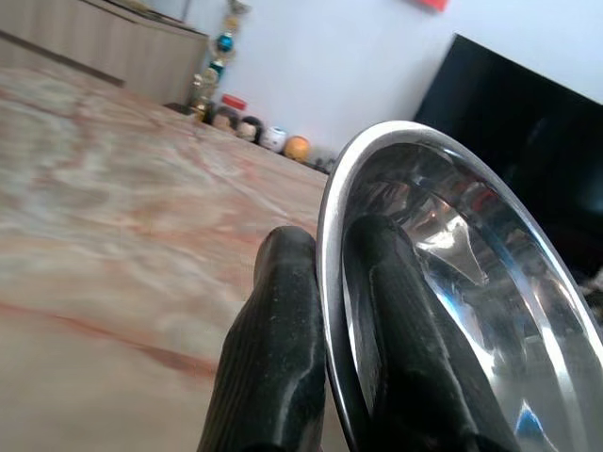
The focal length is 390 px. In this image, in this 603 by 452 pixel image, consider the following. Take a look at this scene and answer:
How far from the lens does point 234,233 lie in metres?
0.479

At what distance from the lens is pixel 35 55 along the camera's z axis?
3.191ft

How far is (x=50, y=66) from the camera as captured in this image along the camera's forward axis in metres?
0.973

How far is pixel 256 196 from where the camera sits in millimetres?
620

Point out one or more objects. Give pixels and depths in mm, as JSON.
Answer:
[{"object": "polished steel bowl", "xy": [444, 283], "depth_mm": 166}]

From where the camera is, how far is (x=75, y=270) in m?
0.311

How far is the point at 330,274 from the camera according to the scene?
75 mm

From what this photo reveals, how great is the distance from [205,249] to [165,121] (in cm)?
48.3

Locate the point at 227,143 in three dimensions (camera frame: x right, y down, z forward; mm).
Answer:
(-164, -180, 830)

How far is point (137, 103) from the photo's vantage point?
82.3 centimetres

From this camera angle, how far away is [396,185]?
0.470 feet

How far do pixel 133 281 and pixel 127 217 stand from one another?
0.373 feet

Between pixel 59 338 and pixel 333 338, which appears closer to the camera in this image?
pixel 333 338

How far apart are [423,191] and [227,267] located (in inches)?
11.24

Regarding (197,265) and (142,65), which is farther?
(142,65)

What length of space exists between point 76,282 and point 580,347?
325 millimetres

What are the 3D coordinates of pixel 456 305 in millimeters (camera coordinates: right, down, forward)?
(66, 34, 166)

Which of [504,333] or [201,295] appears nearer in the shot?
[504,333]
